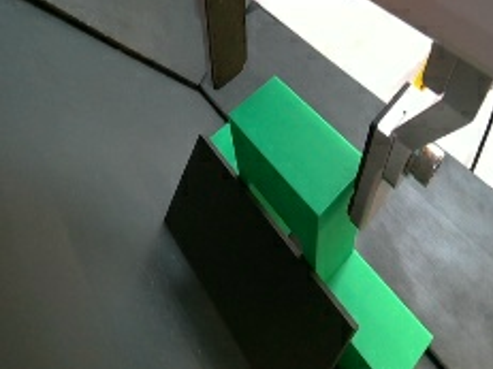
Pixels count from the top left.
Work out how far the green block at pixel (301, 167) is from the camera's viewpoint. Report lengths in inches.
Approximately 5.6 in
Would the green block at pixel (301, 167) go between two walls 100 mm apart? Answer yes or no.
Yes
